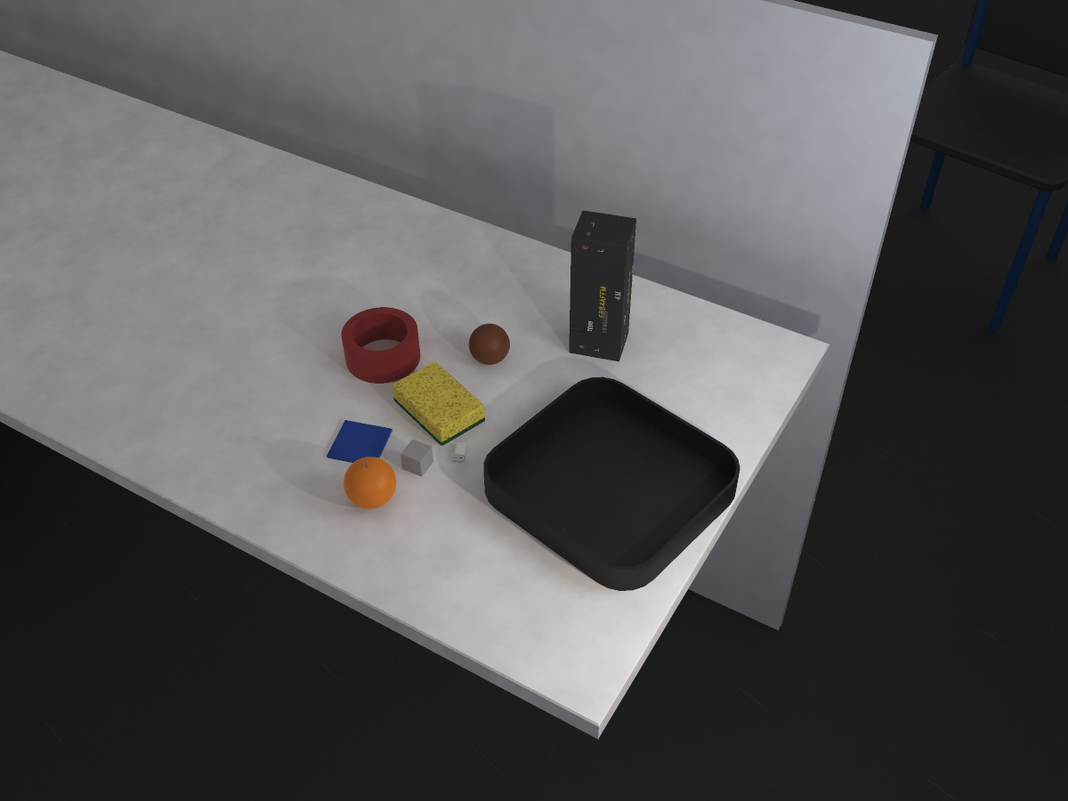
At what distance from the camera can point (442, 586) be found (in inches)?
50.68

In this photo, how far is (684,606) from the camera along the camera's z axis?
2.311m

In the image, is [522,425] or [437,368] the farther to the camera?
[437,368]

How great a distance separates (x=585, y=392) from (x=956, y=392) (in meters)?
1.595

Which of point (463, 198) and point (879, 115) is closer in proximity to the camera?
point (879, 115)

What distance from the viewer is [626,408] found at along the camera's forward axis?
4.865ft

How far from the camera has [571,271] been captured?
1.462m

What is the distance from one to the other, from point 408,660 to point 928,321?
1.635 metres

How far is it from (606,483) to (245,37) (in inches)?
44.79

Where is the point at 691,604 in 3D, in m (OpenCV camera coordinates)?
(0.325, 0.423, 2.314)

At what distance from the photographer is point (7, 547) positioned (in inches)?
95.78

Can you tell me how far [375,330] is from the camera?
1574mm

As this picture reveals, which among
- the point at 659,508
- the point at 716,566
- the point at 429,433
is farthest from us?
the point at 716,566

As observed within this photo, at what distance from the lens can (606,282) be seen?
4.787ft

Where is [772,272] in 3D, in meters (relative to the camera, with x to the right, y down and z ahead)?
(0.364, -0.195, 1.709)

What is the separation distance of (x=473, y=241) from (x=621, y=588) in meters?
0.688

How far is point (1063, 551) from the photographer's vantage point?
2403 millimetres
